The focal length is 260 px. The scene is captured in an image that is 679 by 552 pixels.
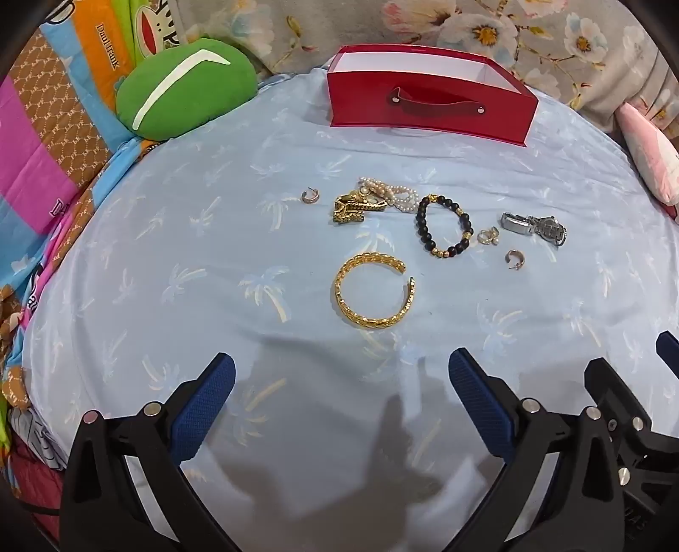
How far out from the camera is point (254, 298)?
192 mm

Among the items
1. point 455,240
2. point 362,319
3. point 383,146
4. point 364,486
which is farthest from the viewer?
point 383,146

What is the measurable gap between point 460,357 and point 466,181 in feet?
0.74

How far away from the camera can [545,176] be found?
263mm

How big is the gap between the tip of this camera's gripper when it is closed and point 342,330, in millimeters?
41

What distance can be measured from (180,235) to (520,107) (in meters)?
0.49

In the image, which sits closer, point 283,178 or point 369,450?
point 369,450

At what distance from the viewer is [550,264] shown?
0.18m

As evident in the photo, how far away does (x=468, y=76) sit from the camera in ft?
1.32

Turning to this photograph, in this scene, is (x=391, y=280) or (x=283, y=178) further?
(x=283, y=178)

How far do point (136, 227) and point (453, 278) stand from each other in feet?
1.21

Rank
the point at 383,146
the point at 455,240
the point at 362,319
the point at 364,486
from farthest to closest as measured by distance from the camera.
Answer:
the point at 383,146 > the point at 455,240 > the point at 362,319 > the point at 364,486

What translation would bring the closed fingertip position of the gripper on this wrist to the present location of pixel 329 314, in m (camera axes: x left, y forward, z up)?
(0.006, 0.048, 0.008)

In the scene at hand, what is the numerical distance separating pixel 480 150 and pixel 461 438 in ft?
1.14

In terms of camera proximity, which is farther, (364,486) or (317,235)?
(317,235)

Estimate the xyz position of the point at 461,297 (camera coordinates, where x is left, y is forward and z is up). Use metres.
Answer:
(-0.089, 0.177, -0.016)

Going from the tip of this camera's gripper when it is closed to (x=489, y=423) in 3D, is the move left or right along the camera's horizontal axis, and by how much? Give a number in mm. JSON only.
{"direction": "right", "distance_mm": 51}

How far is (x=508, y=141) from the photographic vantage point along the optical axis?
1.034 feet

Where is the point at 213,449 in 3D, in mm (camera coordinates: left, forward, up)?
(83, 129, -113)

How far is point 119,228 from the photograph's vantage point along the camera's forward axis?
27.2 centimetres

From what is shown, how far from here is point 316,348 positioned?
16.6cm

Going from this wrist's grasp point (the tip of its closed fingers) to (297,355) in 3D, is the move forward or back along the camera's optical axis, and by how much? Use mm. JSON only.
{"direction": "forward", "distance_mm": 34}

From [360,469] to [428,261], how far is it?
0.513 ft

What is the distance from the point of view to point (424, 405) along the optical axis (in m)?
0.14

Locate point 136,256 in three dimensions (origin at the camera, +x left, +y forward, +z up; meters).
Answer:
(0.235, 0.235, 0.023)

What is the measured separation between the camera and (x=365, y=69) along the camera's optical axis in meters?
0.44

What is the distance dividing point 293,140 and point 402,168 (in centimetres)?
16.7
